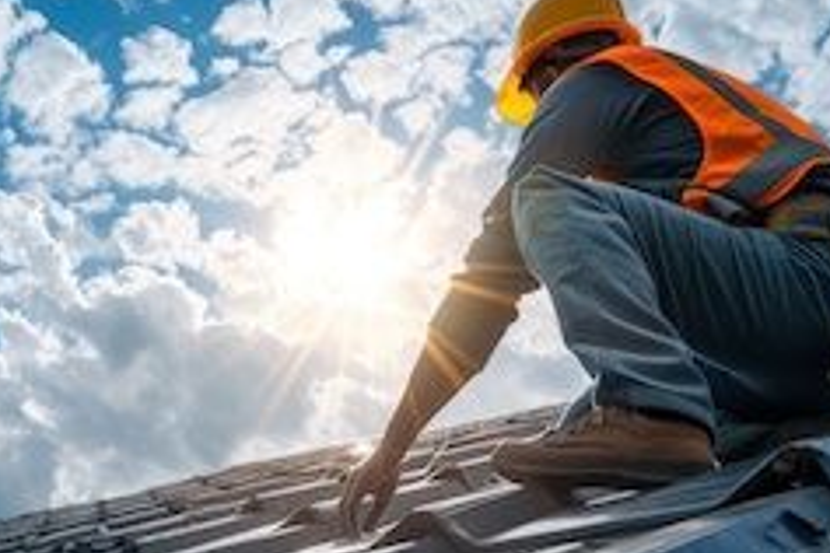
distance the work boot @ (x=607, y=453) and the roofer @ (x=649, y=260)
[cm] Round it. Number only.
28
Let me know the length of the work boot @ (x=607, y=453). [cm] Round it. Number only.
26
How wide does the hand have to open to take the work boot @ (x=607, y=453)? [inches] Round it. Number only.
4
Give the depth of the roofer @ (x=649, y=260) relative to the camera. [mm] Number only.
1765
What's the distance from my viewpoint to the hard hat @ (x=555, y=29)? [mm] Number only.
2387
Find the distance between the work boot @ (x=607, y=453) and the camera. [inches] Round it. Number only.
65
